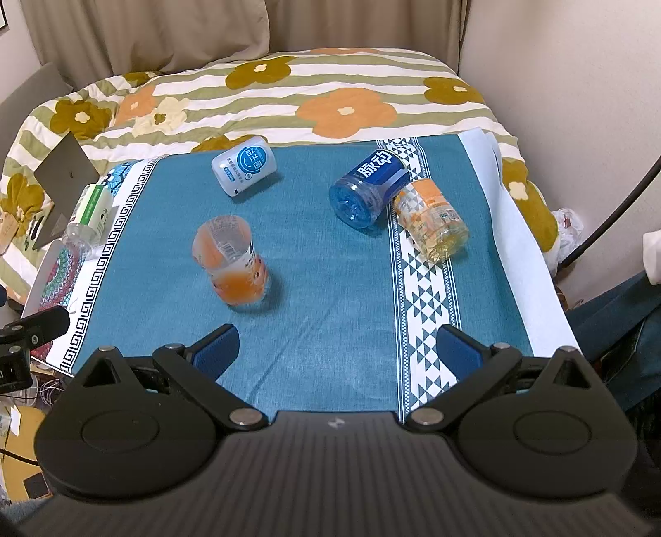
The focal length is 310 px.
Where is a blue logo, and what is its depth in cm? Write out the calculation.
Pixel: (251, 159)
Edges: (239, 167), (264, 150)
Size in pixels = sqrt((264 - 239)^2 + (167 - 150)^2) = 30 px
Real size: about 3.9 cm
Depth = focal length * real size / size in pixels = 310 * 3.9 / 30 = 40.3 cm
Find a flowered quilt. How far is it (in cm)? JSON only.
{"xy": [322, 96], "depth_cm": 89.7}
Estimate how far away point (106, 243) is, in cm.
38.3
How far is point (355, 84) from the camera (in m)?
0.932
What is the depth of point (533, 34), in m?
0.632
